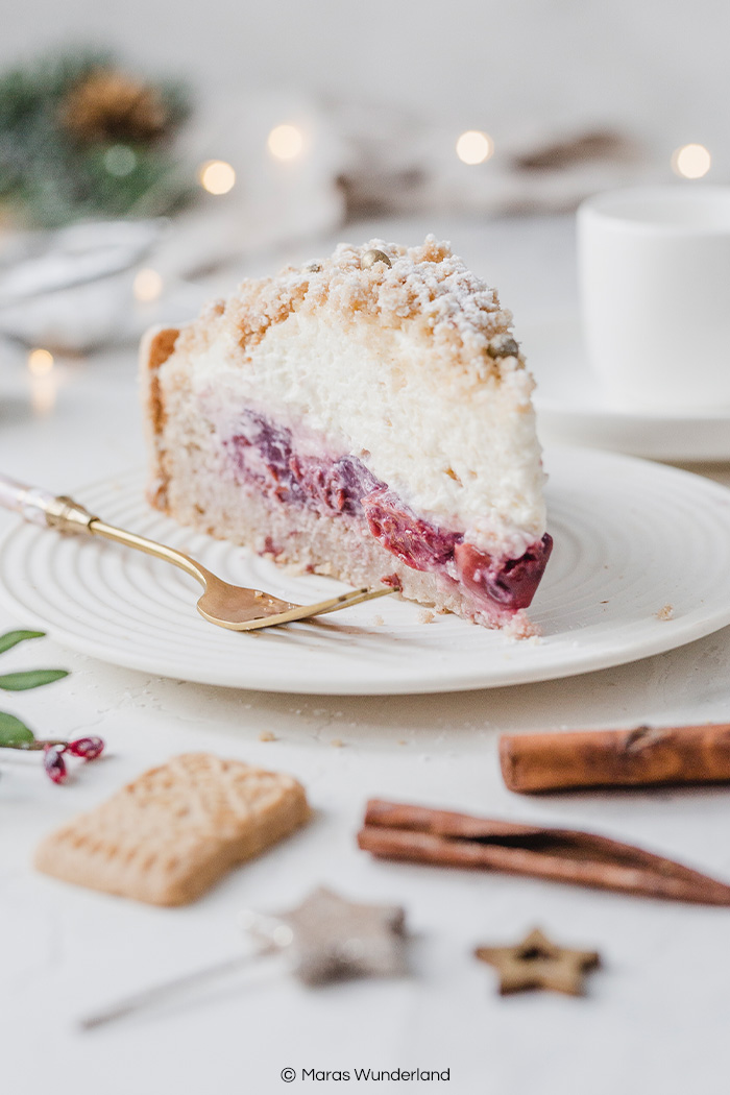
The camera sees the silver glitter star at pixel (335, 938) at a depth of 370 millimetres.
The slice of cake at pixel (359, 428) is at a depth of 508 millimetres.
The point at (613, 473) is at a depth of 571 millimetres.
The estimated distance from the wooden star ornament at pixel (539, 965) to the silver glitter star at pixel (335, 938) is 40 millimetres.
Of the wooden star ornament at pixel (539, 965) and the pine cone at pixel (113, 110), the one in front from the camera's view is the wooden star ornament.
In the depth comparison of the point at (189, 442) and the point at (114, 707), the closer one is the point at (114, 707).
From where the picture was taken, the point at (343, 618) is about 484 millimetres away.
